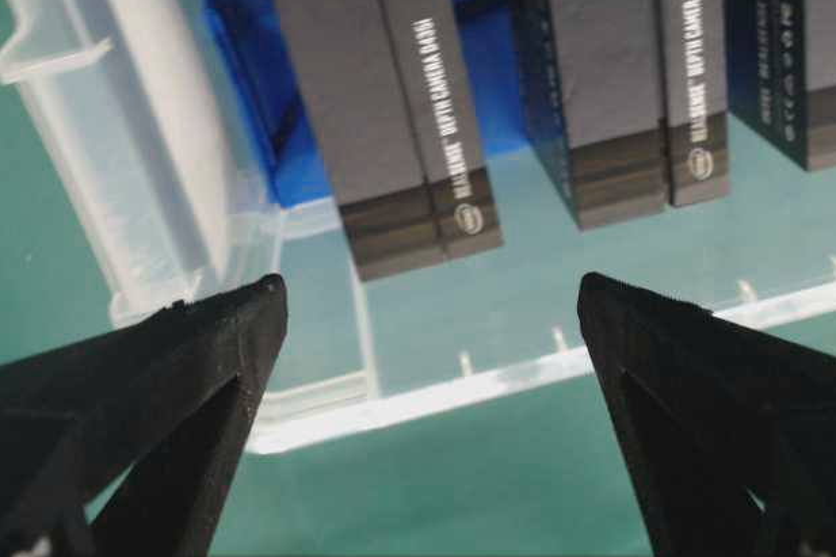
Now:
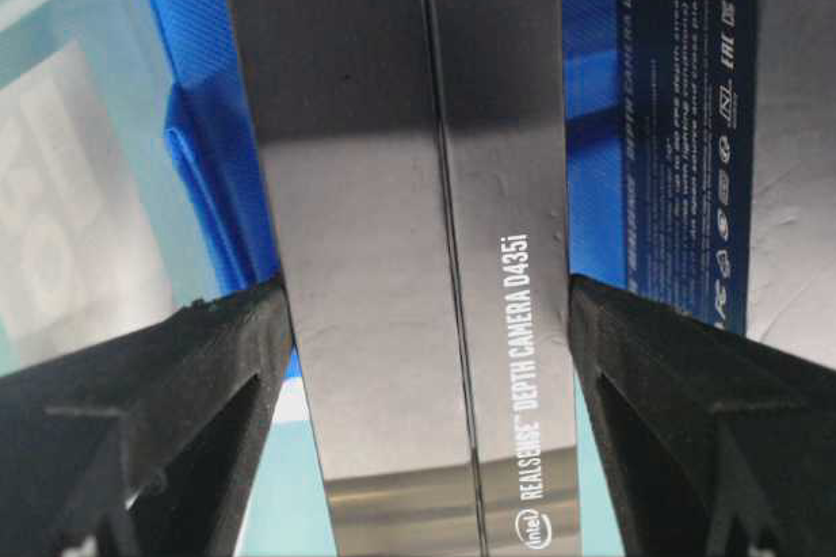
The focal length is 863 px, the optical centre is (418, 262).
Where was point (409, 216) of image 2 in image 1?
[351, 36]
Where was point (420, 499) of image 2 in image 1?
[377, 215]
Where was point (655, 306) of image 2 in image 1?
on the gripper
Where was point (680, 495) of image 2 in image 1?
on the gripper
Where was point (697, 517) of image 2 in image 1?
on the gripper
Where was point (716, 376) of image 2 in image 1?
on the gripper
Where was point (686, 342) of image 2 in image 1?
on the gripper
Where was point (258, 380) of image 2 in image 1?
on the gripper
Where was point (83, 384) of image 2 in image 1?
on the gripper
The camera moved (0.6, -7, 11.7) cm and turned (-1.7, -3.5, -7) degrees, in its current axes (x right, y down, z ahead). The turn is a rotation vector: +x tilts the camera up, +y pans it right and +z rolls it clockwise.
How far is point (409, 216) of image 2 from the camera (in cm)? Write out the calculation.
Same point in image 1: (351, 36)
Lens distortion: small
With the camera's turn undone = (351, 36) rotated by (1.7, 3.5, 7) degrees = (433, 6)
Parallax in y = 6 - 216 = -210 px
Pixels from centre = 6 - 262 = -256 px
Depth = (focal length × move down - pixels from centre × move ahead) / parallax = (863 × (-7) - (-256) × 11.7) / (-210) = (-6041 - (-2995.2)) / (-210) = -3045.8 / (-210) = 14.5 cm
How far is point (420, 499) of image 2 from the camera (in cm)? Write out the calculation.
Same point in image 1: (377, 215)
Lens distortion: small
With the camera's turn undone = (377, 215) rotated by (1.7, 3.5, 7) degrees = (437, 188)
Parallax in y = 188 - 499 = -311 px
Pixels from centre = 188 - 262 = -74 px
Depth = (focal length × move down - pixels from centre × move ahead) / parallax = (863 × (-7) - (-74) × 11.7) / (-311) = (-6041 - (-865.8)) / (-311) = -5175.2 / (-311) = 16.6 cm
